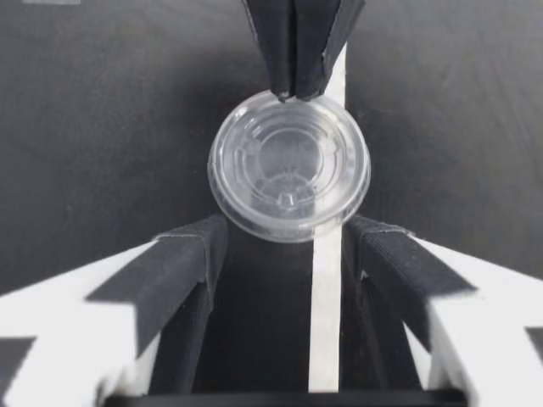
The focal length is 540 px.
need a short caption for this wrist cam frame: Clear round container between gripper fingers
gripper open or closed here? The gripper is open, with a clear gap between its fingers.
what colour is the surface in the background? It's a dark grey, close to black.
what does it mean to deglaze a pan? Adding liquid to loosen the browned bits
Estimate how far from the lens the spot at (327, 322) is. Reply in plain English. The depth is 16.8 cm.
